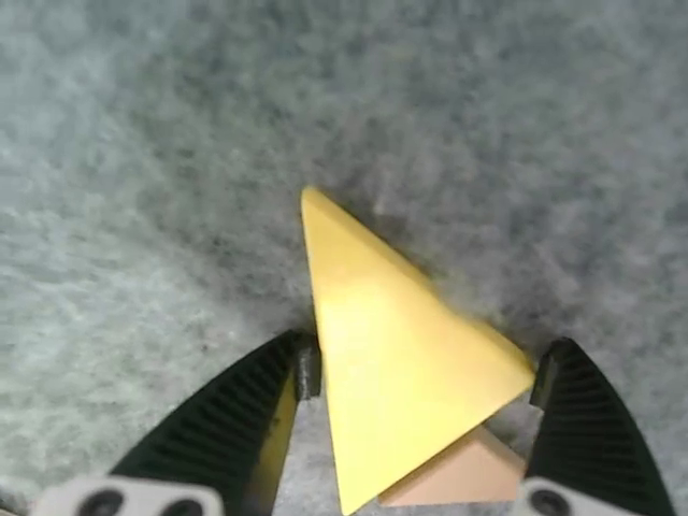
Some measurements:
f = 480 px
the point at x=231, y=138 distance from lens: 9.4 centimetres
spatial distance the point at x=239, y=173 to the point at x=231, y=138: 0.7 centimetres
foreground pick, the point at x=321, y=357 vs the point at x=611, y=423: The point at x=611, y=423
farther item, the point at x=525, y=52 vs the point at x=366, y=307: The point at x=366, y=307
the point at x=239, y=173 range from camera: 9.8 centimetres
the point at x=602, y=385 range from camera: 9.9 centimetres
